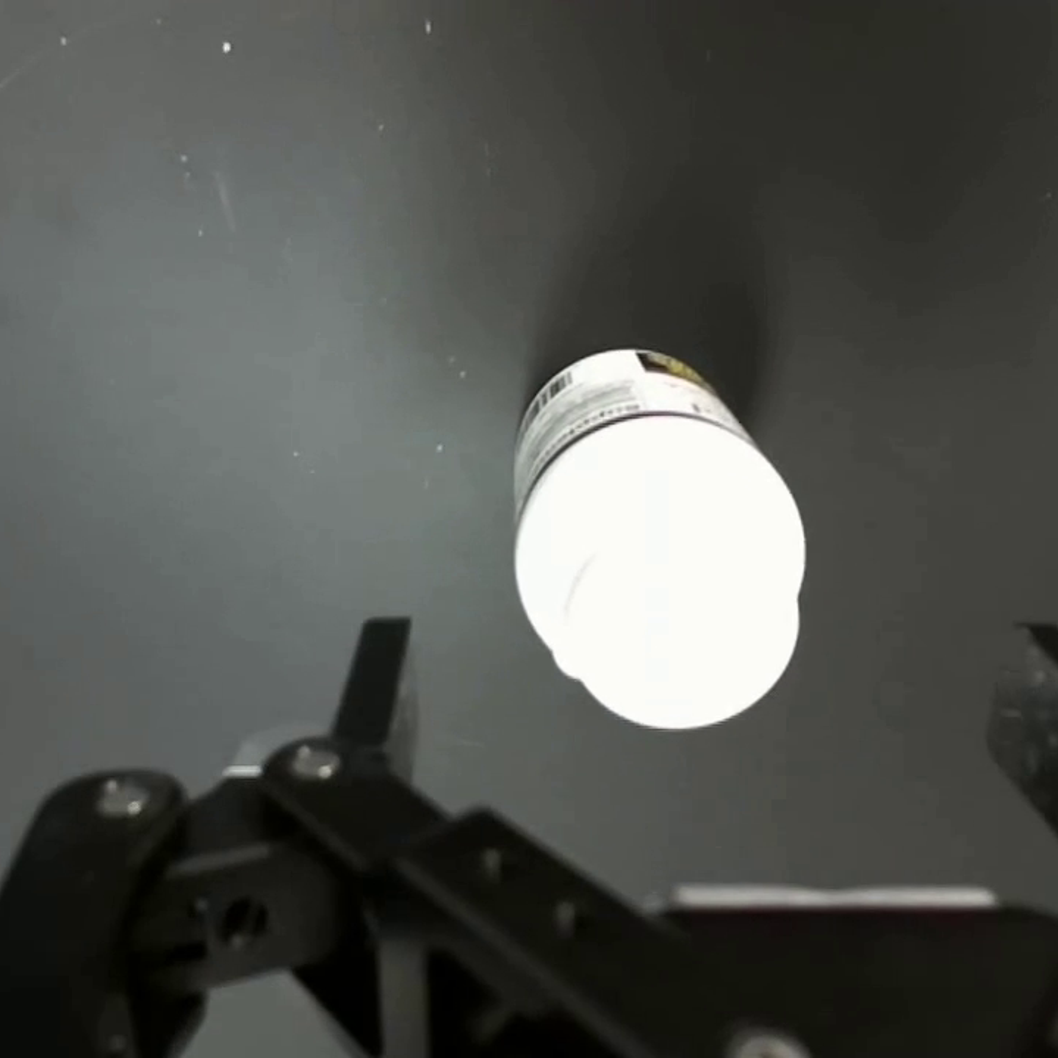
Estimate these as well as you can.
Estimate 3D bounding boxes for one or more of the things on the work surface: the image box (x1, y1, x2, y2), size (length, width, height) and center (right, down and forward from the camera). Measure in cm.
1. white plastic bottle: [514, 350, 805, 729]; [5.1, 4.9, 10.0]; [2.3, -0.7, 23.2] cm

